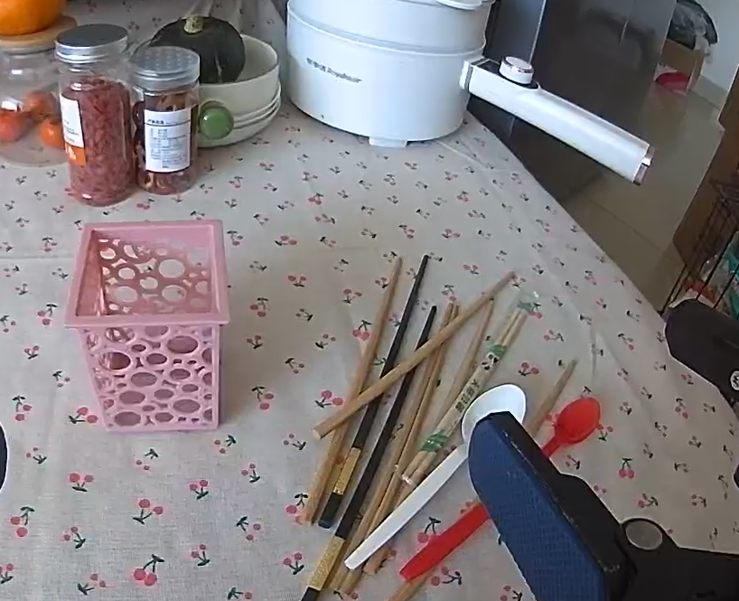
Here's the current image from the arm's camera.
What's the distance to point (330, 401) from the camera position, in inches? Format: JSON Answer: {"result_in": 13.7}
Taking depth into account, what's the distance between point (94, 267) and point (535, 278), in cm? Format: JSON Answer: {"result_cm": 36.0}
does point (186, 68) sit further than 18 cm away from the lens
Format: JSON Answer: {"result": true}
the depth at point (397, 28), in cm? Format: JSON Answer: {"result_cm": 48.2}
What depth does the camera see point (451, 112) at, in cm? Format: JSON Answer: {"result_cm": 58.3}
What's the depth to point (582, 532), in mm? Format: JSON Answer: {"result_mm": 80}
